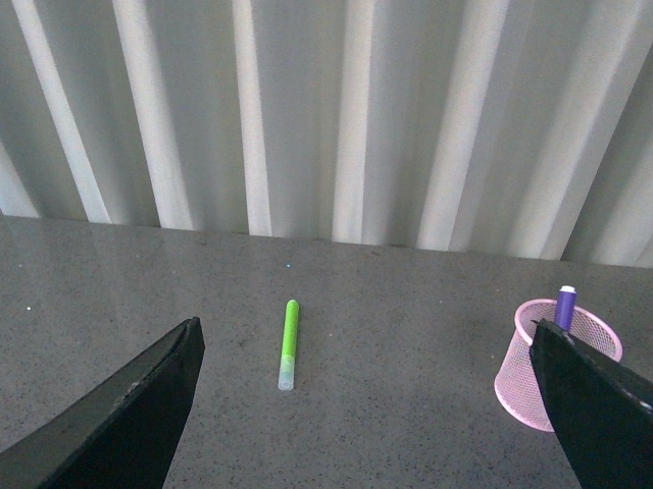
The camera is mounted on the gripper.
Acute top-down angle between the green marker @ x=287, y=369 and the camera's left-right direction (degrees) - 90°
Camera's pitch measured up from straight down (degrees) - 60°
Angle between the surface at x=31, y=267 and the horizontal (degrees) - 0°
